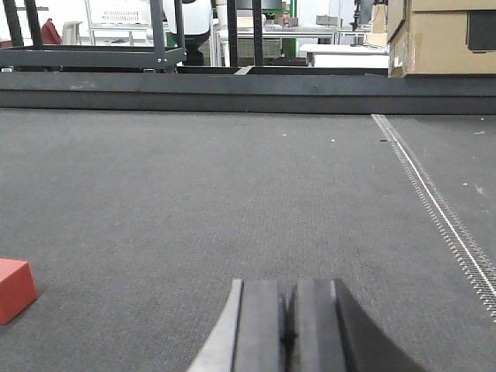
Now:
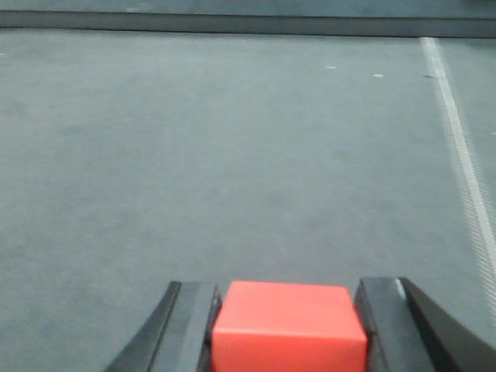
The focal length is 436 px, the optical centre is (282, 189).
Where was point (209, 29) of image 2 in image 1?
[156, 107]
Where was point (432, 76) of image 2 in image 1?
[388, 140]
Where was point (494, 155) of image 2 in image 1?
[466, 201]
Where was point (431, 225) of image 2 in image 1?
[415, 266]
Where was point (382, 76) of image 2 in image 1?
[337, 141]
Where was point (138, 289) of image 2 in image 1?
[30, 356]
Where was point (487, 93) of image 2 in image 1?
[444, 152]
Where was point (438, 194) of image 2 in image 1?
[415, 237]
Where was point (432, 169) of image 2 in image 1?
[404, 214]
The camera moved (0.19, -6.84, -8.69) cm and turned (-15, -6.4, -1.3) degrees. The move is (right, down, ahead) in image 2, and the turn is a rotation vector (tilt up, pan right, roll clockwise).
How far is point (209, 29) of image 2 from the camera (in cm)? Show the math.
Same point in image 1: (156, 107)
Lens distortion: small
Without the rotation = (156, 107) rotated by (15, 6.4, 1.3) degrees = (202, -19)
Parallax in y = -19 − 29 = -48 px
Pixels from centre = -19 − 189 = -208 px
Depth = (focal length × move down − pixels from centre × move ahead) / parallax = (436 × (-6.84) − (-208) × (-8.69)) / (-48) = (-2982.24 − 1807.52) / (-48) = -4789.76 / (-48) = 99.8 cm
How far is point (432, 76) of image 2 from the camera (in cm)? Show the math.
Same point in image 1: (388, 140)
Lens distortion: small
Without the rotation = (388, 140) rotated by (15, 6.4, 1.3) degrees = (453, 17)
Parallax in y = 17 − 76 = -59 px
Pixels from centre = 17 − 189 = -172 px
Depth = (focal length × move down − pixels from centre × move ahead) / parallax = (436 × (-6.84) − (-172) × (-8.69)) / (-59) = (-2982.24 − 1494.68) / (-59) = -4476.92 / (-59) = 75.9 cm
